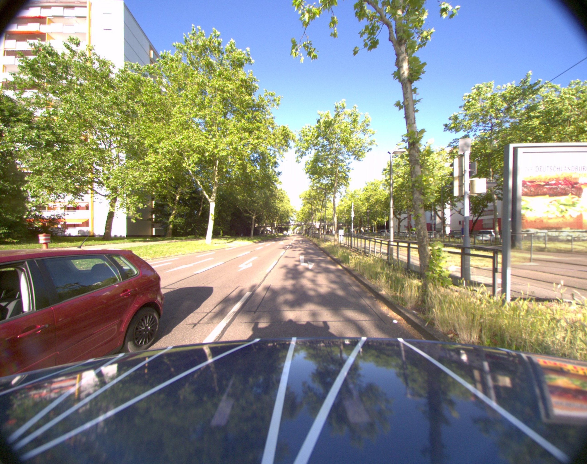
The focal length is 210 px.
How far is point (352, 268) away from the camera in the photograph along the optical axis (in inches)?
308

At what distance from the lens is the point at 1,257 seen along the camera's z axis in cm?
1115

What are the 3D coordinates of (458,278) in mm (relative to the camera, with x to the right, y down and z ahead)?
(3017, 806, 3804)

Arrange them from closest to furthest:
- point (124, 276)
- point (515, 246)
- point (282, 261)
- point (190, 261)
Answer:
point (124, 276) < point (515, 246) < point (282, 261) < point (190, 261)

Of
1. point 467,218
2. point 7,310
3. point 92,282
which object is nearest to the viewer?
point 7,310

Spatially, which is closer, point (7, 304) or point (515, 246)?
point (7, 304)

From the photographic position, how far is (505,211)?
10.7 feet

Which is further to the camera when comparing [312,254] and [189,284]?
[312,254]

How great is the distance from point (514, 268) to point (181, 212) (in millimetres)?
35749

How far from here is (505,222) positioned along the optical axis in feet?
10.8

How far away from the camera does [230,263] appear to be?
12046 mm

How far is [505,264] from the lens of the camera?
331 cm

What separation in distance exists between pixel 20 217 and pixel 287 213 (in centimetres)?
5247

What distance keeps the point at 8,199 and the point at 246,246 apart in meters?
17.6

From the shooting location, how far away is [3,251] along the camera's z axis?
12.1 metres

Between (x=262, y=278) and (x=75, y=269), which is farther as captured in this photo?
(x=262, y=278)

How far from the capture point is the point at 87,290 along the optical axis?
8.02 feet

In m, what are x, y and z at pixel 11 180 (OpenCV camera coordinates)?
(-18.92, -3.62, 13.77)

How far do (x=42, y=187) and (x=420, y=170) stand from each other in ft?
68.0

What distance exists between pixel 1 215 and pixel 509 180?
24.6 metres

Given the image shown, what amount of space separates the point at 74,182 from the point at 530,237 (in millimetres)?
24939

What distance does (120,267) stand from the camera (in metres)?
2.77

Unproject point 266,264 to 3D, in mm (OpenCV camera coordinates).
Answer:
(-1507, 1633, 10996)
